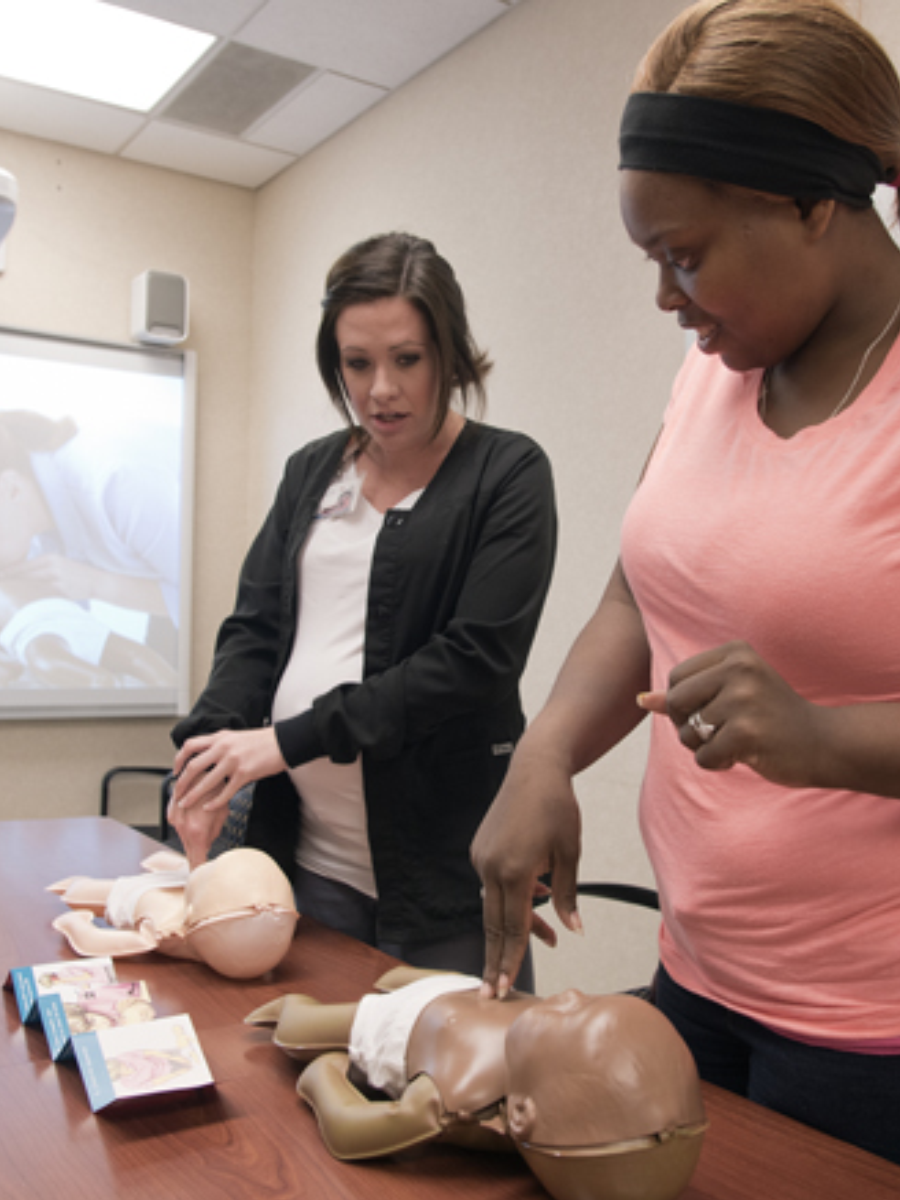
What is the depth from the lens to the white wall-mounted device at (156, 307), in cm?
430.1
